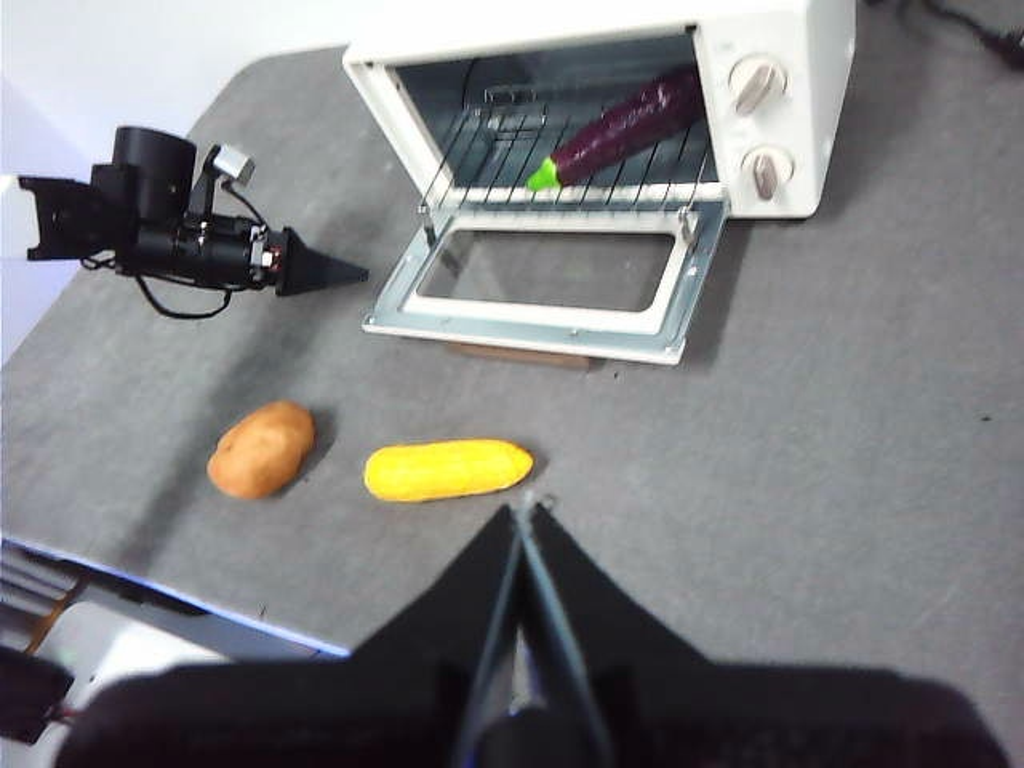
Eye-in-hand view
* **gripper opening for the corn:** 4 cm
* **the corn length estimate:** 13 cm
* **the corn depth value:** 53 cm
